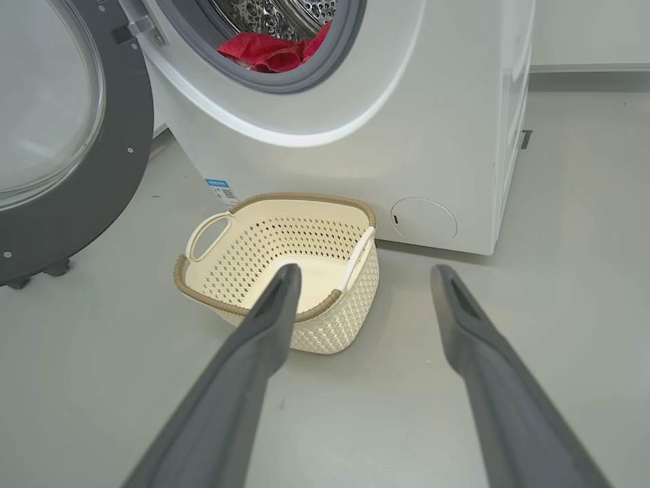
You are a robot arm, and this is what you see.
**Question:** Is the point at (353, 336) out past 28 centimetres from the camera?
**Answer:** Yep

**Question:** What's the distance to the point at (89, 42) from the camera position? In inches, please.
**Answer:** Looks like 16.9 inches.

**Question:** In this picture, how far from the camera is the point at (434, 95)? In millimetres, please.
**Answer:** Roughly 358 millimetres from the viewpoint.

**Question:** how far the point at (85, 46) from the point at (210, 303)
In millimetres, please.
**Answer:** Close to 342 millimetres.

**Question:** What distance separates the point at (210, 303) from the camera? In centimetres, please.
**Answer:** 42.3 centimetres, roughly.

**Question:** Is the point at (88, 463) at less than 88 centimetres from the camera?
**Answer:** Yep

